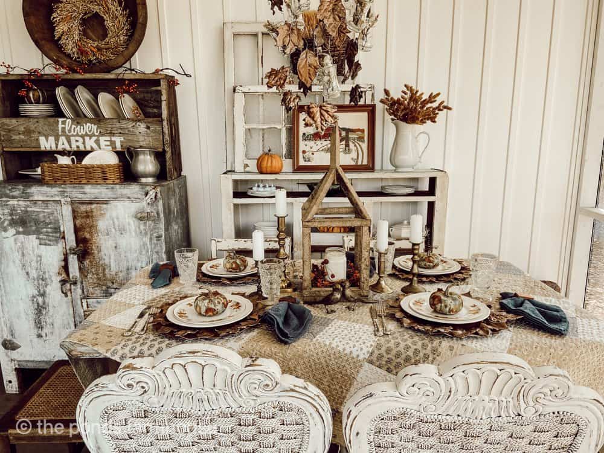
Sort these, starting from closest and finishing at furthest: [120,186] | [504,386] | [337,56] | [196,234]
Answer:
[504,386]
[337,56]
[120,186]
[196,234]

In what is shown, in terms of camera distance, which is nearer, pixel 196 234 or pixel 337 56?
pixel 337 56

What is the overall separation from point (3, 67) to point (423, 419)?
312cm

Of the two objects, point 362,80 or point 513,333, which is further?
point 362,80

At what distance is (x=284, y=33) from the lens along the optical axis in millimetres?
1296

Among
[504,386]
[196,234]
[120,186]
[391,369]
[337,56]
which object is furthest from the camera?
[196,234]

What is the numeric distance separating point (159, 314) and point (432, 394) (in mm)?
944

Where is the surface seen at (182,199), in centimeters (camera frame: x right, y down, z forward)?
(-75, -17, 270)

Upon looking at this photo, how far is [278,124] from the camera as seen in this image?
2.64 metres

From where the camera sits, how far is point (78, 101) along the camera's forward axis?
99.8 inches

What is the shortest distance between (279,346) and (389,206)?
5.93 feet

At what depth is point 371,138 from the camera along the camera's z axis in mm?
2609

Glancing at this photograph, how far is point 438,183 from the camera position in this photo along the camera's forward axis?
253 centimetres

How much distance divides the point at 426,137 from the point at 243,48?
4.15 feet

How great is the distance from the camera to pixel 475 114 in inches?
107

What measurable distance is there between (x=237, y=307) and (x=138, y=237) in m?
1.21

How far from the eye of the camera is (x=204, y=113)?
271 cm

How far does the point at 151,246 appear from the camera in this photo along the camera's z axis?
2.38 metres

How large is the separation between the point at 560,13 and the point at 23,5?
316 cm

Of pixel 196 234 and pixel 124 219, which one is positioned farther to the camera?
pixel 196 234

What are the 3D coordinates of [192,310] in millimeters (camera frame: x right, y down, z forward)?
(-354, 270, 1386)

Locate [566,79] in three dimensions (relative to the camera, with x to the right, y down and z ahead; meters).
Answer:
(1.64, -0.91, 2.66)

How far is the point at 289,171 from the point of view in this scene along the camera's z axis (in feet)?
8.80
